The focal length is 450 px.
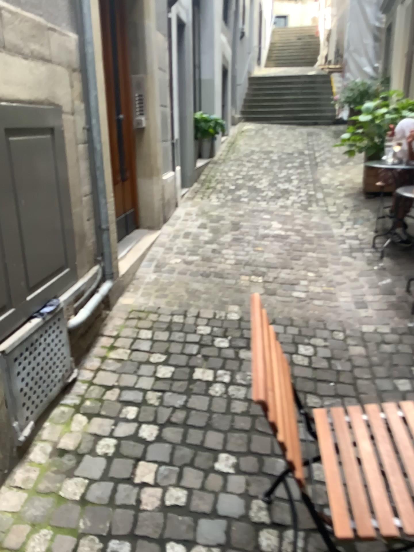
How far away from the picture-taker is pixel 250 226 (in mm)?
4461

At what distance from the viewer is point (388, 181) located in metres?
4.21

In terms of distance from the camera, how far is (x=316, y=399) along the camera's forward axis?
214 cm

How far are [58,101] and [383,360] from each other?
2086 millimetres

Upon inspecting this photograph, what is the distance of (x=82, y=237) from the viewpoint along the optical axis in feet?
7.91

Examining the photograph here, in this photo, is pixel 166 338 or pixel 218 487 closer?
pixel 218 487

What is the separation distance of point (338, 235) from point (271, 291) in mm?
1408

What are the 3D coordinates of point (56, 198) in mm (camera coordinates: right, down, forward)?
(-687, -327, 2064)

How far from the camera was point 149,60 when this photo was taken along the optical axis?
383cm

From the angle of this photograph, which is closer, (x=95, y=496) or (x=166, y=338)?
(x=95, y=496)

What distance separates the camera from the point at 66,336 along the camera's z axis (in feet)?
7.07

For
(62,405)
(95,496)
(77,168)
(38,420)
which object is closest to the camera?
(95,496)

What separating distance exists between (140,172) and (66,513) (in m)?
3.00

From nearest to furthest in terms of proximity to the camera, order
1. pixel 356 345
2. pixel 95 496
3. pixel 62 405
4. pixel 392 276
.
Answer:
pixel 95 496
pixel 62 405
pixel 356 345
pixel 392 276

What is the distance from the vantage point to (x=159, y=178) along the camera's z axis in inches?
164

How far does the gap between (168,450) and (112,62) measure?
2.84 m

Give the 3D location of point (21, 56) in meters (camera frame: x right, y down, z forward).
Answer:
(-0.71, -0.82, 1.73)

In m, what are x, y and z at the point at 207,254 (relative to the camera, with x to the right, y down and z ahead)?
(0.01, -0.13, 3.77)

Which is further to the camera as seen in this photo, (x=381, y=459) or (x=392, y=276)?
(x=392, y=276)

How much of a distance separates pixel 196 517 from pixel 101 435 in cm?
54

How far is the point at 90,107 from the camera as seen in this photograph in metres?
2.45

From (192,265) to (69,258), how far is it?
1459mm

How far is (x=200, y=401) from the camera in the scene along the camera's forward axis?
2.12 m
